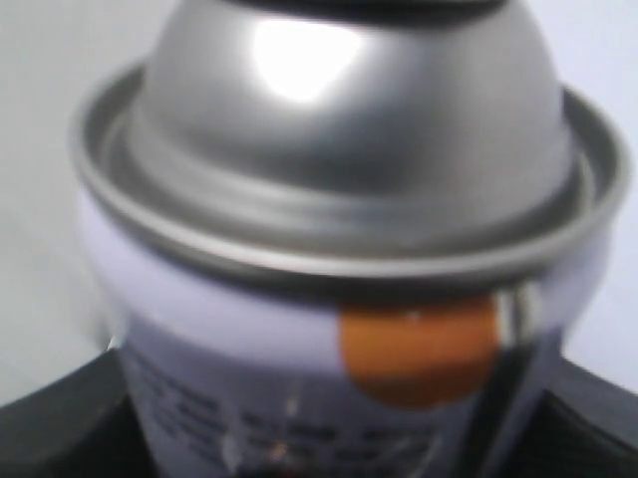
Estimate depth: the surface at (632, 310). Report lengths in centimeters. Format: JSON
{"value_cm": 16.2}

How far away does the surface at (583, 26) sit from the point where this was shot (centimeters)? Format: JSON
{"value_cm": 18.5}

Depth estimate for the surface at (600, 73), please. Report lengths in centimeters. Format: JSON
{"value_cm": 17.8}

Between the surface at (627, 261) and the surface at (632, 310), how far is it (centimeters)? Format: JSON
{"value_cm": 1.6}

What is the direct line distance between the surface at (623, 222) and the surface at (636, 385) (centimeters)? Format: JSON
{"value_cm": 5.3}

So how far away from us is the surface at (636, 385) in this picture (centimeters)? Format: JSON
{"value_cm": 15.9}

